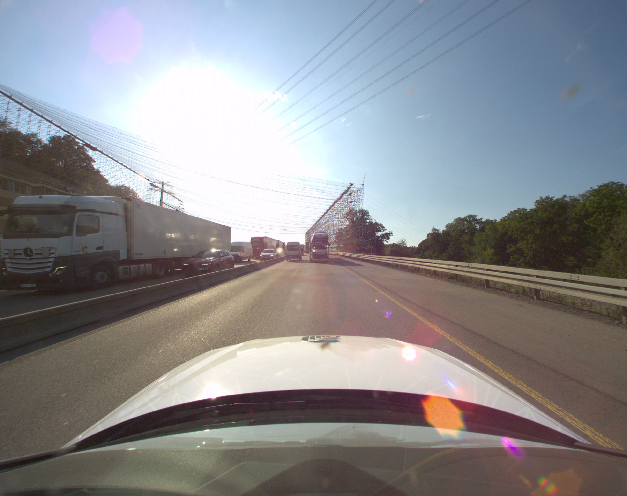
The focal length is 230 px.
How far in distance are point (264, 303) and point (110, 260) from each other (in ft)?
26.2

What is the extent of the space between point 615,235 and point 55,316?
60.8 m

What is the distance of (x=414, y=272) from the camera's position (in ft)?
47.9

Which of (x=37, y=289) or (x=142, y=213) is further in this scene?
(x=142, y=213)

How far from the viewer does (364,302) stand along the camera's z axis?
6647 millimetres

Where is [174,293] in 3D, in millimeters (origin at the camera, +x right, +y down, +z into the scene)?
(-4813, 1536, 7848)

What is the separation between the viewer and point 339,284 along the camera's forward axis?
32.7 ft

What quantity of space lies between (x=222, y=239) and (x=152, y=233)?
9.73 meters

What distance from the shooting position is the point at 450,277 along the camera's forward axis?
38.2 ft

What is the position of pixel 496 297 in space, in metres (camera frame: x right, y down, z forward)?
(5.38, 1.51, 7.04)

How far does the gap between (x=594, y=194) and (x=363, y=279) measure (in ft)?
209

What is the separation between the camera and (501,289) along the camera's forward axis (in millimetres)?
8474

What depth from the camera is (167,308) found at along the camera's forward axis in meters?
6.30

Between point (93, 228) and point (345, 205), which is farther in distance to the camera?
point (345, 205)

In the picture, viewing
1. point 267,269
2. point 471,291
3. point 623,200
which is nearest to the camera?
point 471,291

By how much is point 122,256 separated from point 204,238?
7.93m

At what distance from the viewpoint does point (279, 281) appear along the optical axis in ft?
38.0

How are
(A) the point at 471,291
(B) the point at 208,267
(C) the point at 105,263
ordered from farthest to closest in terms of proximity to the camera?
1. (B) the point at 208,267
2. (C) the point at 105,263
3. (A) the point at 471,291

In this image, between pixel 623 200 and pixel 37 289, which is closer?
pixel 37 289

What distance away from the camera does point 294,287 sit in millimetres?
9491

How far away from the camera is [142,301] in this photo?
257 inches

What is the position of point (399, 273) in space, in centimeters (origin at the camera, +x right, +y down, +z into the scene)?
(499, 160, 1426)

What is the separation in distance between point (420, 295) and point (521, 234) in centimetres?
6278
